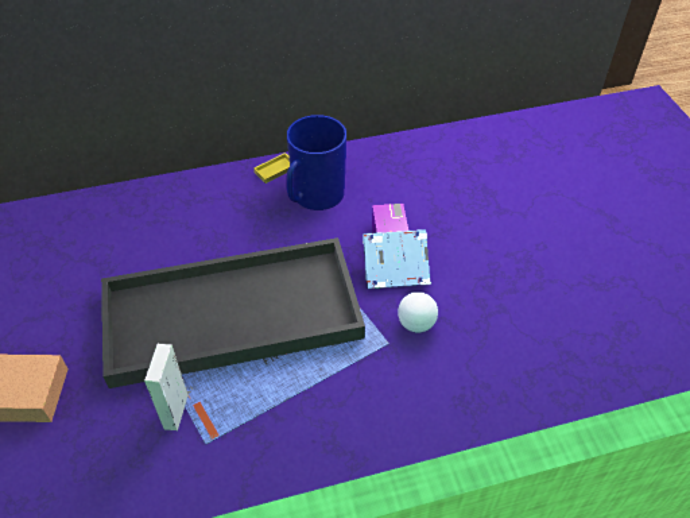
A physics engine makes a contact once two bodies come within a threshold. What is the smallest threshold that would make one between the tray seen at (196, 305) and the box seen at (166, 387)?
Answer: 1 inch.
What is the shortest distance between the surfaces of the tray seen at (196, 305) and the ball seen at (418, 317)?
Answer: 2 inches.
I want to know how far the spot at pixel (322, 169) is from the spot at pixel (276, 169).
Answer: 6 inches.
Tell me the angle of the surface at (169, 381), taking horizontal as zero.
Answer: 90 deg.
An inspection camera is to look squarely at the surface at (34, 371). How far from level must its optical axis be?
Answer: 90 deg.
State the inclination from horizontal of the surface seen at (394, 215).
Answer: 0 deg.
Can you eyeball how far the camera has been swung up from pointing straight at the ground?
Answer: 41 deg.
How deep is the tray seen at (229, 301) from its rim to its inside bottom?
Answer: 1 inch.
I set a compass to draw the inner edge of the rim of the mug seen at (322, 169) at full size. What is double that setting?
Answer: 3 inches.
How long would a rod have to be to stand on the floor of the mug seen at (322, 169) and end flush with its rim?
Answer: 5 inches.
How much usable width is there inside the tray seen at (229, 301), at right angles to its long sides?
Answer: 6 inches.
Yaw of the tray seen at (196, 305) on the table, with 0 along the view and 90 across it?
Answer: 77 deg.
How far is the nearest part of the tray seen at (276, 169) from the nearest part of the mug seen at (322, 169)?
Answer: 1 inch.
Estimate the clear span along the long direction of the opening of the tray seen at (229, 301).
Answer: 13 inches.
